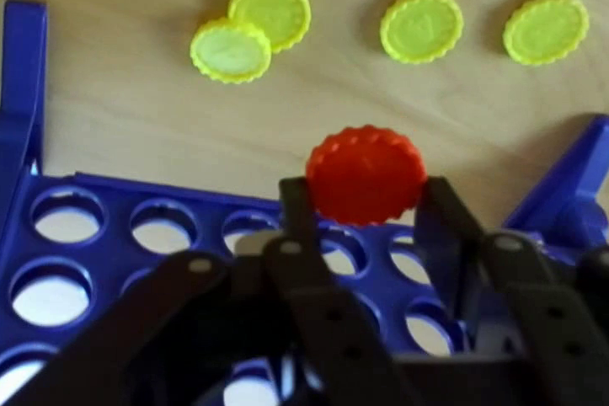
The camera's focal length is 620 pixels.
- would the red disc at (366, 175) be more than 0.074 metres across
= no
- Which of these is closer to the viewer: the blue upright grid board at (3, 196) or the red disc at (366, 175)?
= red disc
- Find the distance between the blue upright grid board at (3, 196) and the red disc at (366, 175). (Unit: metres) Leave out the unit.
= 0.137
